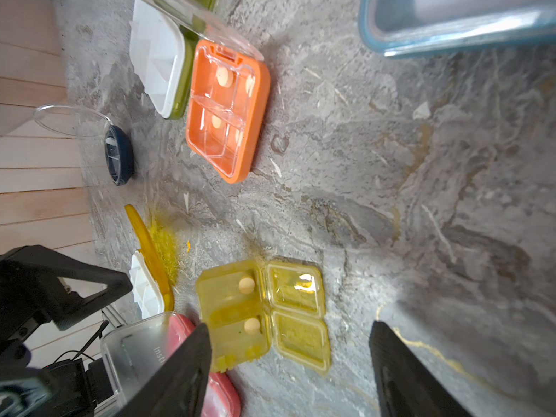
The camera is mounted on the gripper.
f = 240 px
Which way, and how far, should the hand shift sideways to be centered on the round dark pillbox at <118, 154>? Tell me briefly.
Probably 222 mm to the left.
Compute the lateral displacement of the small olive-yellow two-compartment plastic pillbox at <261, 312> from the center of the fingertips. Reply in plain English.
Roughly 22 mm to the left for the small olive-yellow two-compartment plastic pillbox at <261, 312>.
Tell me the along-axis distance from the gripper's tips to the small olive-yellow two-compartment plastic pillbox at <261, 312>. Tell me briefly.
Still 50 mm.
After a 90 mm push forward along its pointing axis, is the end effector still shy of the round dark pillbox at <118, 154>?
yes
Find the gripper-frame vertical offset from the pointing axis to the round dark pillbox at <118, 154>. Answer in a sentence.
You need 5 mm up.
